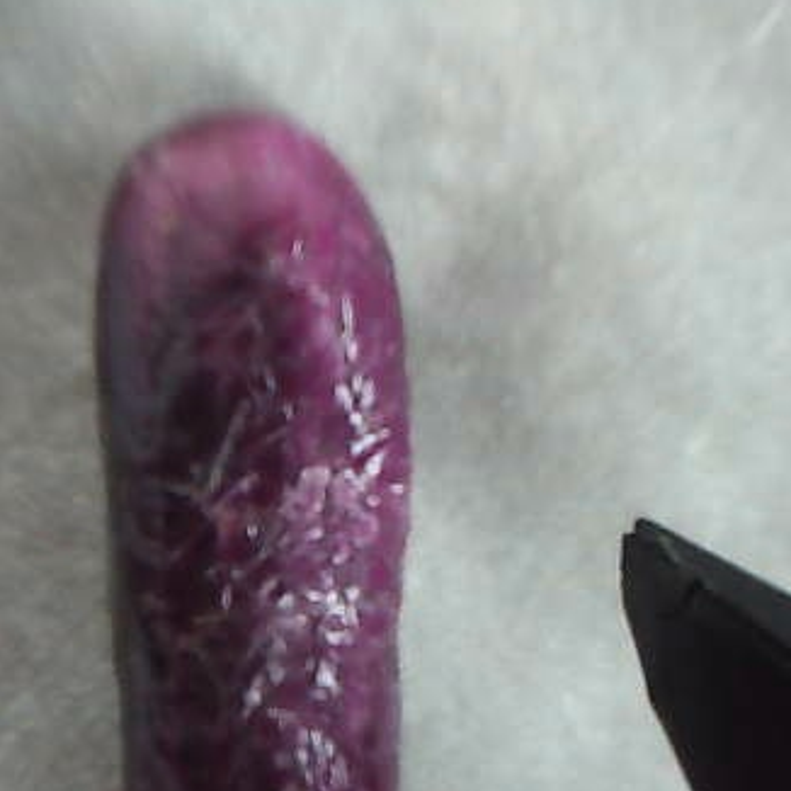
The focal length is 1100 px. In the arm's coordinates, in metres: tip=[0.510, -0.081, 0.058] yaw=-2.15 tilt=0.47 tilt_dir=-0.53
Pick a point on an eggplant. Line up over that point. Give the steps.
Eggplant: at (255, 532)
Going straight down, the gripper lands at: (286, 556)
Error right in the image ≈ -0.004 m
Error up in the image ≈ 0.003 m
Image right, in the arm's axes = (cos(yaw), sin(yaw)) = (cos(-2.15), sin(-2.15)) = (-0.547, -0.837)
Image up, in the arm's axes = (-sin(yaw), cos(yaw)) = (0.837, -0.547)
Move = error right × image right + error up × image up = -0.004 × (-0.547, -0.837) + 0.003 × (0.837, -0.547) = (0.005, 0.002) m
Goal = tip + move = (0.510, -0.081) + (0.005, 0.002) = (0.515, -0.079) m
Distance to move = √(0.005² + 0.002²) = 0.005 m
Lined up already (within 0.02 m)? 0.005 < 0.02, so yes
